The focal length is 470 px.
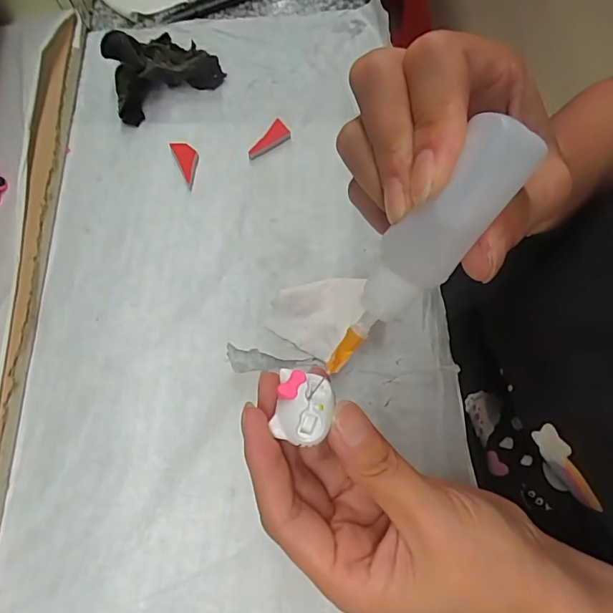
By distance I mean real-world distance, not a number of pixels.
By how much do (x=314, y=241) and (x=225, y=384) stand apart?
105mm

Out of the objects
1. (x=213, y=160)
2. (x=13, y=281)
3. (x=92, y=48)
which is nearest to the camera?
(x=13, y=281)

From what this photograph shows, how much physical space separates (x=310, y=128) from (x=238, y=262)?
0.382 ft

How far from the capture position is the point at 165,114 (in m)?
0.355

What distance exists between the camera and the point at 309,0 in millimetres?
399

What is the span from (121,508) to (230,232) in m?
0.170

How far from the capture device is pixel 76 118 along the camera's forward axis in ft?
1.147

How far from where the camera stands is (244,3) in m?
0.396

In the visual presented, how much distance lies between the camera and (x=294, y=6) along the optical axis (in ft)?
1.291

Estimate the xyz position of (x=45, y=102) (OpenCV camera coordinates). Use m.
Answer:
(-0.183, -0.143, 0.332)

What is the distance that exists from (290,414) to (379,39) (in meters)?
0.341

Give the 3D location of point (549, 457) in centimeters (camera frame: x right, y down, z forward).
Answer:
(11.9, 7.4, 23.2)

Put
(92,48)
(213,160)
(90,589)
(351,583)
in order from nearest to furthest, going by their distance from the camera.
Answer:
1. (351,583)
2. (90,589)
3. (213,160)
4. (92,48)

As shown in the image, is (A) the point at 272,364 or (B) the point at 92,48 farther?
(B) the point at 92,48

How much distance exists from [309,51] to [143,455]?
12.31 inches

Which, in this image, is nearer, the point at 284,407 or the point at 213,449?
the point at 284,407

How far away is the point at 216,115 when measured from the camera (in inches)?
13.77

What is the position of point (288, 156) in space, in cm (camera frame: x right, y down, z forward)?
(-1.3, -10.4, 33.0)

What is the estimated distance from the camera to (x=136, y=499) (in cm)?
24.4

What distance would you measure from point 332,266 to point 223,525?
15.6 cm

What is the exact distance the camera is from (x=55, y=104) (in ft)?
1.107

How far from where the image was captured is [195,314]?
0.284 meters

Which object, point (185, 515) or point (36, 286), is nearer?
point (185, 515)
